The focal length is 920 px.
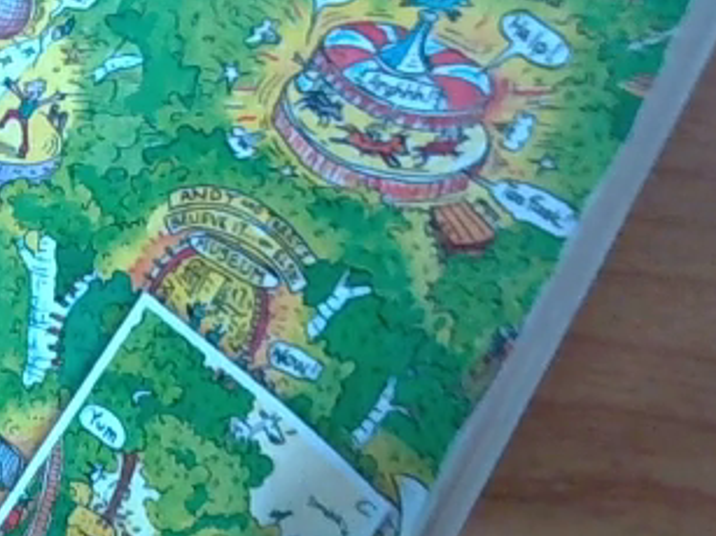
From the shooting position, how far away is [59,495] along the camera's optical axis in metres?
0.10

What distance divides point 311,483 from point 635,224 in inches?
2.05

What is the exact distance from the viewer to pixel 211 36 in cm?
10.3

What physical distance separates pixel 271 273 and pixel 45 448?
3.5 centimetres

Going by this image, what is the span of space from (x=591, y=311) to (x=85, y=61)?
68 mm

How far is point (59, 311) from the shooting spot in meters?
0.11

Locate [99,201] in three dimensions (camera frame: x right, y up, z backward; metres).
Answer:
(-0.030, 0.008, -0.106)

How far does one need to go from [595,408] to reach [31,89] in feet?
0.26

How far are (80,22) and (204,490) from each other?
0.188ft

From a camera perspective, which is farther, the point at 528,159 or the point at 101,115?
the point at 101,115

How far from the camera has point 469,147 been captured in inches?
3.54

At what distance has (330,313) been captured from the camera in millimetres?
94

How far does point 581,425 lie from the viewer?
0.370 ft

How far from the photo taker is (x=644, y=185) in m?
0.11

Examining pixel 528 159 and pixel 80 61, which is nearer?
pixel 528 159

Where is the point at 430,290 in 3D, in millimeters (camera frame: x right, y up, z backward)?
(7, -2, -90)

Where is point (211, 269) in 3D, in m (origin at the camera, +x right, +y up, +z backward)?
(-0.016, 0.000, -0.100)

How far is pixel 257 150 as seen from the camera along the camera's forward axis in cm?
10.0

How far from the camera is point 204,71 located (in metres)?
0.10
